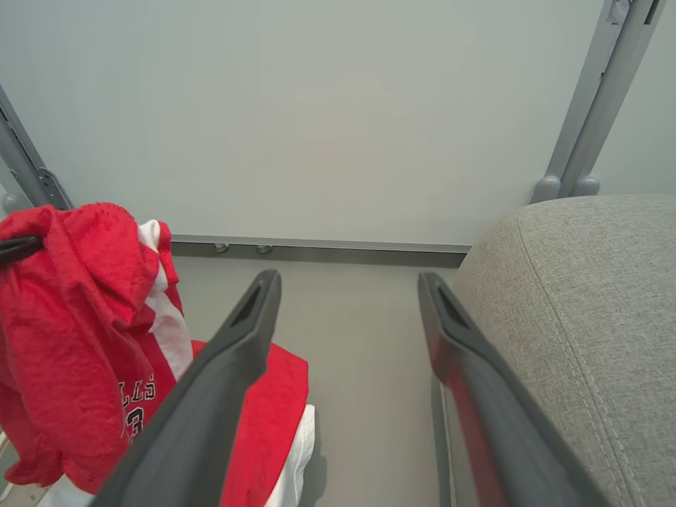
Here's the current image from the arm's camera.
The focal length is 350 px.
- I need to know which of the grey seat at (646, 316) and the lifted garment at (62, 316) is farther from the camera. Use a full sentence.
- Of the grey seat at (646, 316) and the lifted garment at (62, 316), the one with the larger depth is the grey seat.
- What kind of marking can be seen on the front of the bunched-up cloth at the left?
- It has dark printed lettering and a number with pale outlines.
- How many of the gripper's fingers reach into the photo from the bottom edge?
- Two.
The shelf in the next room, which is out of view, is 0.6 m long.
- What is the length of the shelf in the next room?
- The shelf in the next room is 0.6 m long.
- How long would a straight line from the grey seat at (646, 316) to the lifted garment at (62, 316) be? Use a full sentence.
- From the grey seat at (646, 316) to the lifted garment at (62, 316) it is 0.350m.
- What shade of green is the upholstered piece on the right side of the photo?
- It's grey, not green.
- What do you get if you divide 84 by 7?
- Dividing 84 by 7 gives 12.
